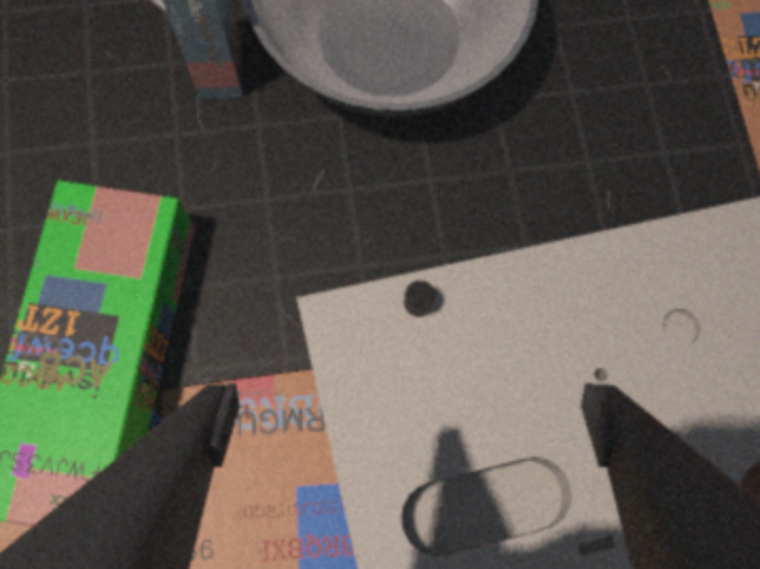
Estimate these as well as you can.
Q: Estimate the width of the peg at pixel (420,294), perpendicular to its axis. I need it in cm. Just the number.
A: 1.3
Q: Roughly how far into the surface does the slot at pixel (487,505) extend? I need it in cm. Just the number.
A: 1.5
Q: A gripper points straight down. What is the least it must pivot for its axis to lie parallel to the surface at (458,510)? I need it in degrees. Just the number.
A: 90
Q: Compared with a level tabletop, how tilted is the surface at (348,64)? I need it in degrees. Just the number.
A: 2
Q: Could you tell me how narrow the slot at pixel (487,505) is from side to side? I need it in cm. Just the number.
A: 2.9
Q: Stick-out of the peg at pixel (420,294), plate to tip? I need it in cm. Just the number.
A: 1.0
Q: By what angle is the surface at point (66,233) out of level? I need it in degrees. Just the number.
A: 0
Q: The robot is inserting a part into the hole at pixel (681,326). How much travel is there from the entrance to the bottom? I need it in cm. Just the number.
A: 0.5
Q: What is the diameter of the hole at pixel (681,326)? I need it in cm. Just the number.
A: 1.6
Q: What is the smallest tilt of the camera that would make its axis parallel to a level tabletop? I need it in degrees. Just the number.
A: 70
